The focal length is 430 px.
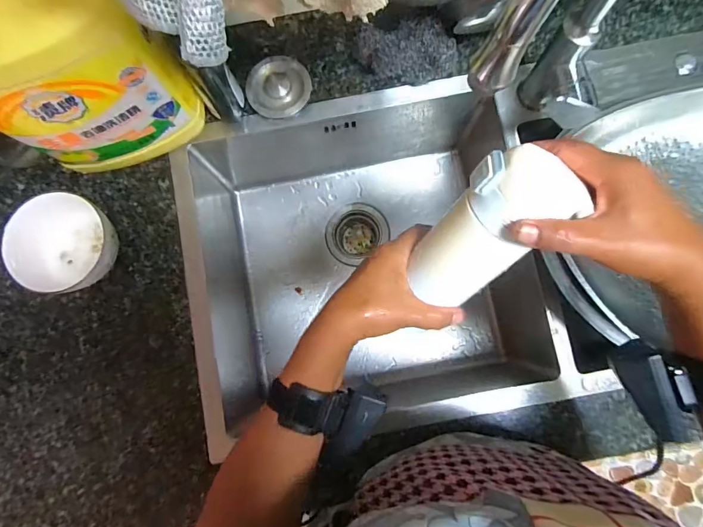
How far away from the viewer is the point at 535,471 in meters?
0.335

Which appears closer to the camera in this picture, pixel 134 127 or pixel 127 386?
pixel 134 127

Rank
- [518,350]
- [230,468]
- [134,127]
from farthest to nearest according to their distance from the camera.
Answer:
[518,350]
[134,127]
[230,468]

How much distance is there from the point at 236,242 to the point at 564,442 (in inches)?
21.98

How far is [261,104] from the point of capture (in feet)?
1.835

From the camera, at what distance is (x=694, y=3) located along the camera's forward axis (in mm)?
574

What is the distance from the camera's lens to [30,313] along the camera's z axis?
0.546 metres

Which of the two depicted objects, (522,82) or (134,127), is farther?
(522,82)

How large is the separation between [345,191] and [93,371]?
1.531ft

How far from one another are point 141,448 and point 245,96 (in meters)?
0.467

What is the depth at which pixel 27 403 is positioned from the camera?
0.537 metres

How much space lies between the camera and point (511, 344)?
0.702m

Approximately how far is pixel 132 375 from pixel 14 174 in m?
0.333

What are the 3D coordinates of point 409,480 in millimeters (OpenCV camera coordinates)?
(50, 185, 364)

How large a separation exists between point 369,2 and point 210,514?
1.267 ft

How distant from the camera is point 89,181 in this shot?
0.566 meters

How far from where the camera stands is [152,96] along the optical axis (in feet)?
1.462

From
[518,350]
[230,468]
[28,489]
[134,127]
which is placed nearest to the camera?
[230,468]

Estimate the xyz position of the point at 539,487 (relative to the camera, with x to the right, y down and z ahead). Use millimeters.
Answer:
(132, 158, 300)

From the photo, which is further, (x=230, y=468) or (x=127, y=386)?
(x=127, y=386)

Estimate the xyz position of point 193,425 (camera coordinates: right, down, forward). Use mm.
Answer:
(-195, 200, 528)

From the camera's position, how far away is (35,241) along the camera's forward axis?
51.3 centimetres

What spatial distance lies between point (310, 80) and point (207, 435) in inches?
18.49
